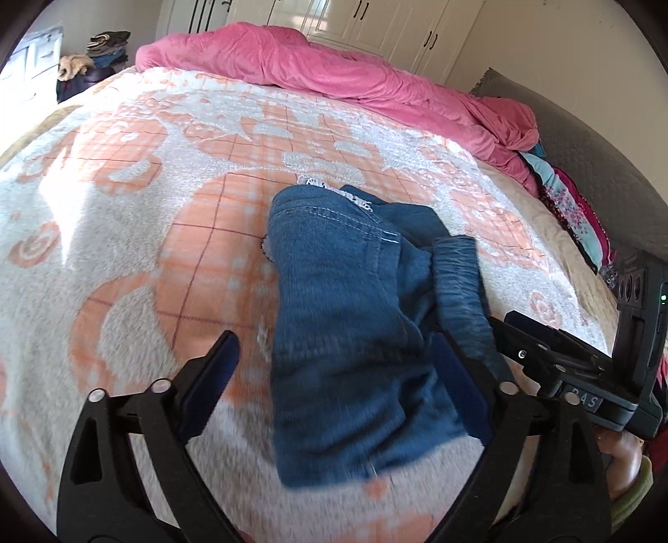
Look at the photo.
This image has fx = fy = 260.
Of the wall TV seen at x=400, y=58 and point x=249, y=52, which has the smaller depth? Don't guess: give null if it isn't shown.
null

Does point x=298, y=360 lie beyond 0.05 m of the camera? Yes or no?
yes

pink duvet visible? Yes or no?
yes

